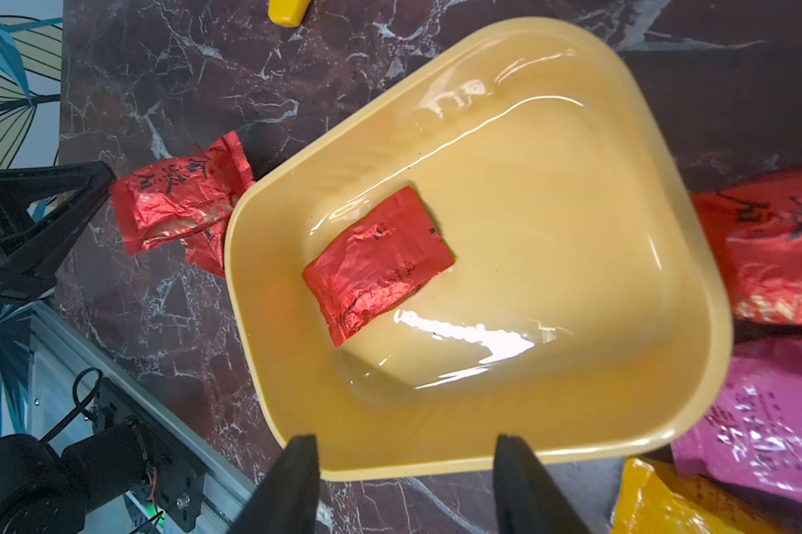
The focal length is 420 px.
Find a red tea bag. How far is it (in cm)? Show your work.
Location: (386, 253)
Endpoints: (319, 304), (433, 223)
Apparent size = √((433 - 319)² + (304 - 223)²) = 140 px
Real size ≈ 9.3 cm
Distance = focal length · real size / apparent size = 420 · 9.3 / 140 = 27.9 cm
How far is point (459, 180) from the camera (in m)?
0.249
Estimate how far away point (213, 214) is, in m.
0.308
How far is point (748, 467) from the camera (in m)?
0.167
